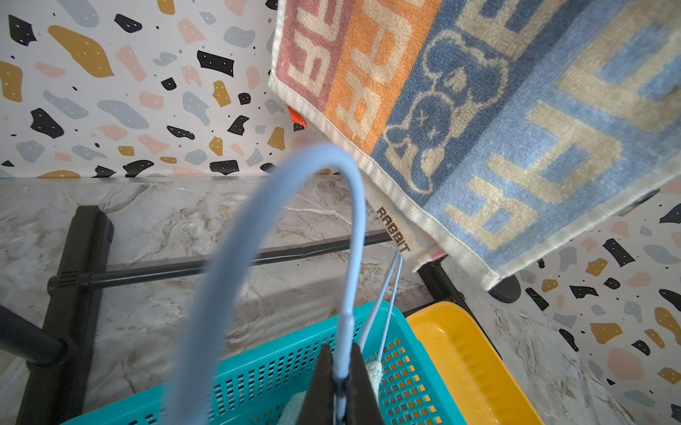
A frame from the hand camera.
[INFO] the spot at (x=502, y=351) depth (from camera): 452mm
[INFO] closer to camera (the spot at (x=561, y=238) vs the spot at (x=383, y=95)): the spot at (x=561, y=238)
[INFO] the spot at (x=398, y=208) distance to camera: 185mm
[INFO] farther from viewpoint the spot at (x=149, y=167) vs the spot at (x=65, y=349): the spot at (x=149, y=167)
[INFO] the spot at (x=249, y=380) z distance from camera: 248mm
